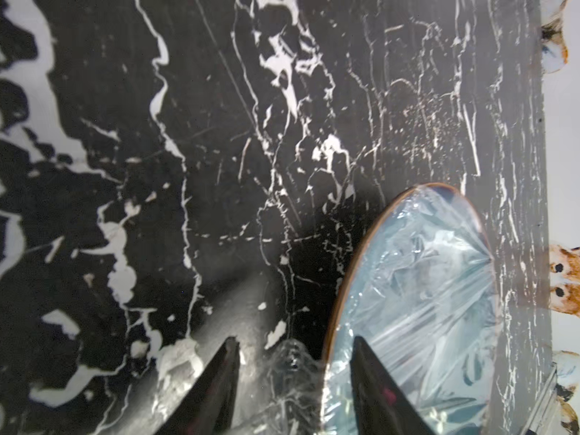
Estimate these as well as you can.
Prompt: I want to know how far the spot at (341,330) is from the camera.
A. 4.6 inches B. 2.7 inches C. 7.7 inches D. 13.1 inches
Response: A.

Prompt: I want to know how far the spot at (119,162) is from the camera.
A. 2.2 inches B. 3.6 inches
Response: B.

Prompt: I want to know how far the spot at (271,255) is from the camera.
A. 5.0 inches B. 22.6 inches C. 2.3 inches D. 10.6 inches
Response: A.

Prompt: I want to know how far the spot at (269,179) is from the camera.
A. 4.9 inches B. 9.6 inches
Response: A.

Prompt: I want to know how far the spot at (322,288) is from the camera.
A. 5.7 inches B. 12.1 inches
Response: A.

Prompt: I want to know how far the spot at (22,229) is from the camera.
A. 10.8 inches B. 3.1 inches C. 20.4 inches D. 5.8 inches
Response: B.

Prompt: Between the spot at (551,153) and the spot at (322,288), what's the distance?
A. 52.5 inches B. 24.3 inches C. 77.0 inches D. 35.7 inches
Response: B.

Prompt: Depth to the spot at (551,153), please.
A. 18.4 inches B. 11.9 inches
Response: A.

